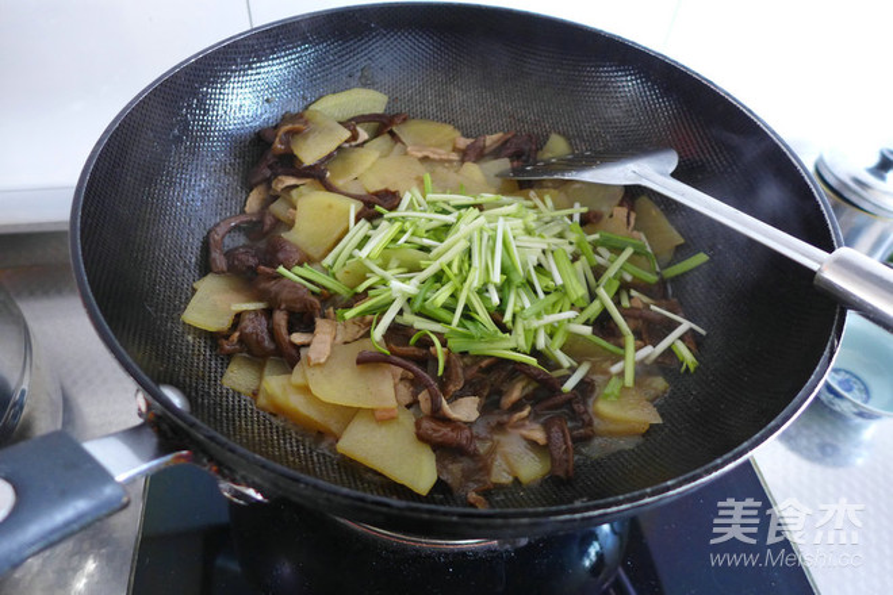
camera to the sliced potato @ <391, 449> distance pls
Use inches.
The depth is 13.4 inches.
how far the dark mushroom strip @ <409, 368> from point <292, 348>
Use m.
Just about 0.051 metres.
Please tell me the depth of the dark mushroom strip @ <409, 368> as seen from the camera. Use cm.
Estimated at 35.8 centimetres.
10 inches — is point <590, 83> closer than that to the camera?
no
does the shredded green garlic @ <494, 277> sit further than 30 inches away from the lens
no
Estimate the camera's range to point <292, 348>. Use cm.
Somewhere near 37.4 centimetres.
